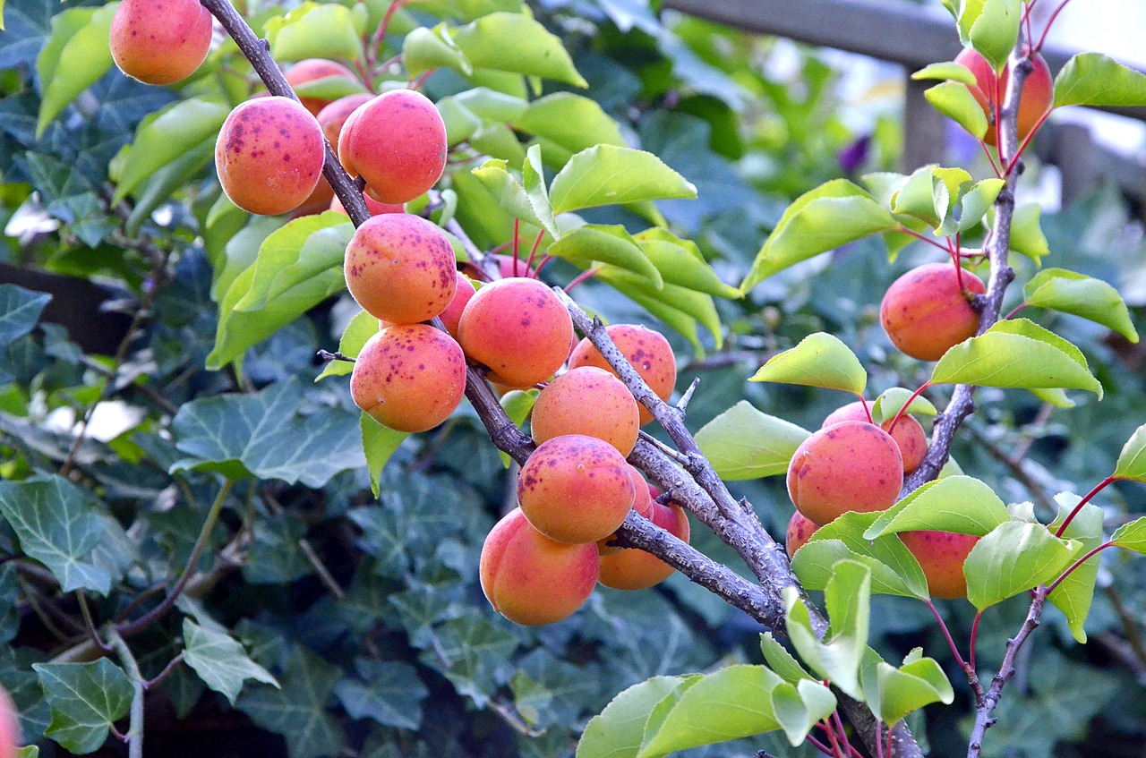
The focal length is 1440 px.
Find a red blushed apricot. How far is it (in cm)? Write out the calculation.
Location: (534, 573)
Edges: (482, 549), (588, 595)
Size in the image = √((588 - 482)² + (595 - 549)²) = 116 px
True size ≈ 4.2 cm
Distance = focal length · true size / size in the image = 1440 · 4.2 / 116 = 52.1 cm
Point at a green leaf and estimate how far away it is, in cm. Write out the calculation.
Location: (266, 438)
Edges: (172, 430), (360, 445)
Size in the image = √((360 - 172)² + (445 - 430)²) = 189 px
True size ≈ 9.9 cm
Distance = focal length · true size / size in the image = 1440 · 9.9 / 189 = 75.4 cm
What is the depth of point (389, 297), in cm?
49.5
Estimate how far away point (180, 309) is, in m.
0.847
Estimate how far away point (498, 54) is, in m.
0.726
